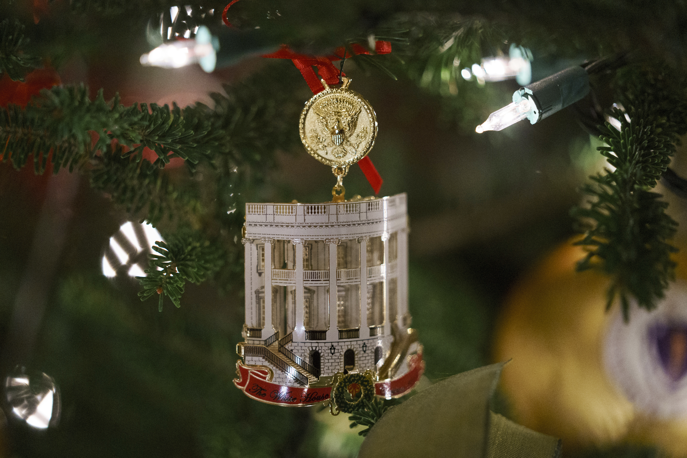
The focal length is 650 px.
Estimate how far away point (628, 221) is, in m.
0.177
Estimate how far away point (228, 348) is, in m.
0.279
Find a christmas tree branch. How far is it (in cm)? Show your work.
Location: (630, 214)
Opposite edges: (626, 319), (634, 113)
Size in pixels = √((634 − 626)² + (319 − 113)²) = 206 px
Actual size ≈ 5.7 cm
Depth = focal length × actual size ÷ size in pixels = 650 × 5.7 ÷ 206 = 18.0 cm
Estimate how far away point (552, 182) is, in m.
0.312
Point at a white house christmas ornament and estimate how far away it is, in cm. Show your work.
Location: (327, 303)
Opposite edges: (331, 204), (333, 412)
Size in pixels = √((333 − 331)² + (412 − 204)²) = 208 px
Actual size ≈ 6.5 cm
Depth = focal length × actual size ÷ size in pixels = 650 × 6.5 ÷ 208 = 20.3 cm
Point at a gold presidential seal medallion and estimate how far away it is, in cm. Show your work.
Location: (338, 126)
Opposite edges: (332, 87), (345, 170)
Size in pixels = √((345 − 332)² + (170 − 87)²) = 84 px
Actual size ≈ 2.7 cm
Depth = focal length × actual size ÷ size in pixels = 650 × 2.7 ÷ 84 = 20.9 cm
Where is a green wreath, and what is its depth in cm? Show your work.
Location: (353, 390)
Opposite edges: (336, 404), (369, 380)
Size in pixels = √((369 − 336)² + (404 − 380)²) = 41 px
Actual size ≈ 1.3 cm
Depth = focal length × actual size ÷ size in pixels = 650 × 1.3 ÷ 41 = 20.6 cm
